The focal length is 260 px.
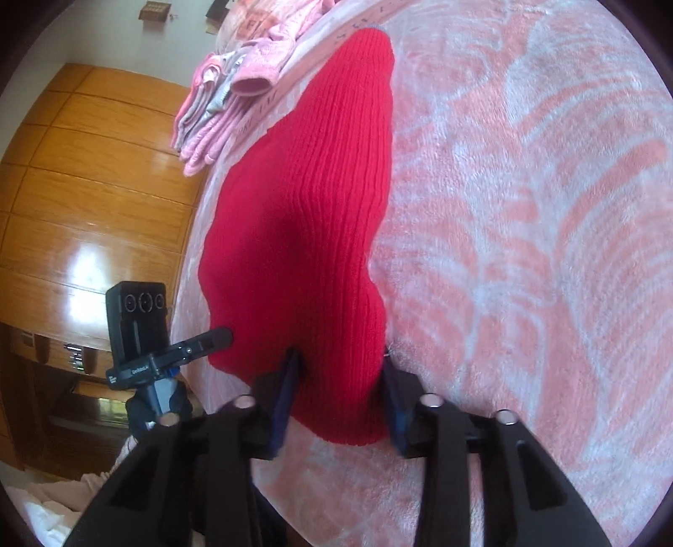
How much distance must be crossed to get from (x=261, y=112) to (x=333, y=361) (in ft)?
1.597

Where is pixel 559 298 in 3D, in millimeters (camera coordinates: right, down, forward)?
(73, 4, 62)

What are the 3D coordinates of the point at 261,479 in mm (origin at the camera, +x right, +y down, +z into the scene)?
(-66, 170, 175)

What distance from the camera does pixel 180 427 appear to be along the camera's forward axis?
6.0 centimetres

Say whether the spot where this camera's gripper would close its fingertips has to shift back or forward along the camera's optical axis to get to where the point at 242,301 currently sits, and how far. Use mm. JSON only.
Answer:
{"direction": "forward", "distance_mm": 47}

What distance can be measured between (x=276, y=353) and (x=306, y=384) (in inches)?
1.28

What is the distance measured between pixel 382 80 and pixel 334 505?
10.05 inches

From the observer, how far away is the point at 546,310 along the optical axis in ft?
0.214

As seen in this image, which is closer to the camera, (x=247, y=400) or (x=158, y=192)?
(x=247, y=400)

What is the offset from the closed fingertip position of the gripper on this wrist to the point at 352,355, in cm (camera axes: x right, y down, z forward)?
(0.5, -0.8, -2.5)

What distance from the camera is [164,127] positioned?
146.2cm

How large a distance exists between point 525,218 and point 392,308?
7.0 cm

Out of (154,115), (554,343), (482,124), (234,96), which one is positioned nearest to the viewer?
(554,343)

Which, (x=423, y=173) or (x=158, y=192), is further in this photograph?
(x=158, y=192)

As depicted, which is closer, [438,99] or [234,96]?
[438,99]

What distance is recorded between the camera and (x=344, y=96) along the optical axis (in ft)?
0.376

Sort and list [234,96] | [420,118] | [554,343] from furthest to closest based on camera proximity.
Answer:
[234,96], [420,118], [554,343]

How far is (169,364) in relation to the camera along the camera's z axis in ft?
0.570

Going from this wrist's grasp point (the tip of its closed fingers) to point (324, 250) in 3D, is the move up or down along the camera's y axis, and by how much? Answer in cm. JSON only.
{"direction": "up", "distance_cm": 5.2}

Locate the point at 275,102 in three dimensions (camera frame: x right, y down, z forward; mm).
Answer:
(-103, -307, 341)

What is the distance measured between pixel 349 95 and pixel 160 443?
0.174 metres

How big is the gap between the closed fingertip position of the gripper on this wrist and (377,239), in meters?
0.064

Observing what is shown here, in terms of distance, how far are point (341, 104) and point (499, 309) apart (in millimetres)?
125

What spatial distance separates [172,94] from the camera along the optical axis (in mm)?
1423

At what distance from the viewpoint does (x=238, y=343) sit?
0.180 meters

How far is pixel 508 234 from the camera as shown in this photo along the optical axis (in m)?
0.079

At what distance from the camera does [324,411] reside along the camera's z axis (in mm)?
108
